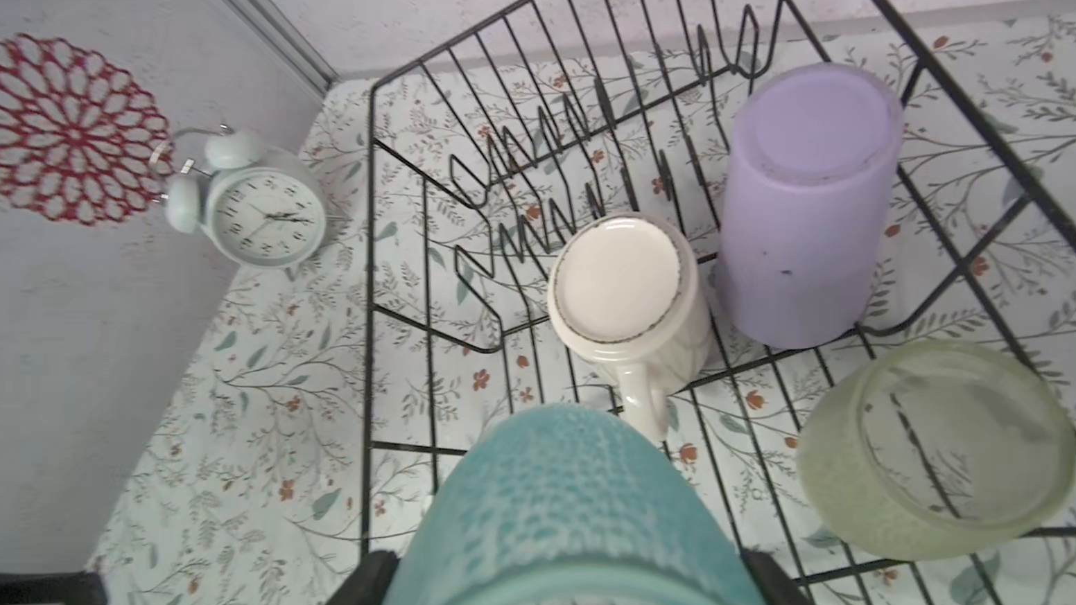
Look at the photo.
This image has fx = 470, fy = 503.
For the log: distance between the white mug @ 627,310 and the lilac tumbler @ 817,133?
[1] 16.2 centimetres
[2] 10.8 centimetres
2
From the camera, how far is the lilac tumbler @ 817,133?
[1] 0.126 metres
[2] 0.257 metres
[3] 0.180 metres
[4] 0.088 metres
3
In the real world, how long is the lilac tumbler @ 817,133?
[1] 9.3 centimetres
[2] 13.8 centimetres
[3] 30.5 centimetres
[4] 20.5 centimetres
2
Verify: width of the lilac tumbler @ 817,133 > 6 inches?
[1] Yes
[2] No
2
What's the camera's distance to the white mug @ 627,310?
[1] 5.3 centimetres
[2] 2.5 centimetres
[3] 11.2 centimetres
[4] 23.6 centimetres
4
